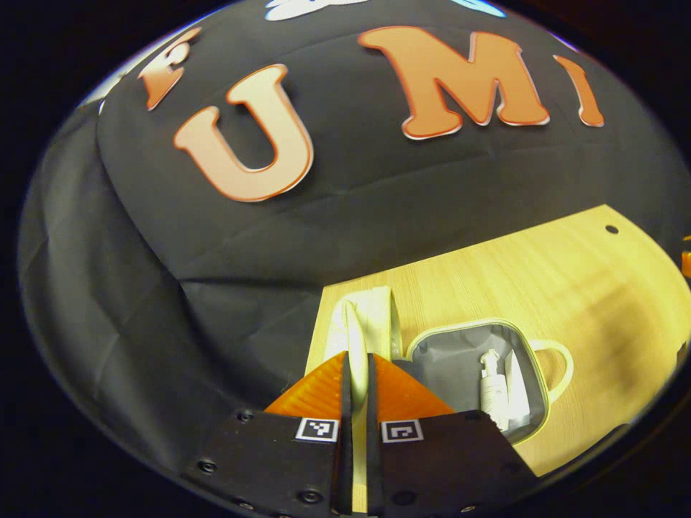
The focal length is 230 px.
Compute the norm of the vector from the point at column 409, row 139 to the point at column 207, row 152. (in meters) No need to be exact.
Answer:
0.46 meters
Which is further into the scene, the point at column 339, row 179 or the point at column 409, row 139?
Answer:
the point at column 339, row 179
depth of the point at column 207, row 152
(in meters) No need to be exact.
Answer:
0.42 meters
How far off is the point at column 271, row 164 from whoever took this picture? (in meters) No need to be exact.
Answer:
0.44 meters
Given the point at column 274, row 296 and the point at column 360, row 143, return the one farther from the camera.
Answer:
the point at column 274, row 296
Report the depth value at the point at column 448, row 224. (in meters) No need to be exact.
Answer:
0.55 meters
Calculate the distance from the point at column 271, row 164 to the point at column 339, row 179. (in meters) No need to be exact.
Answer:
0.15 meters
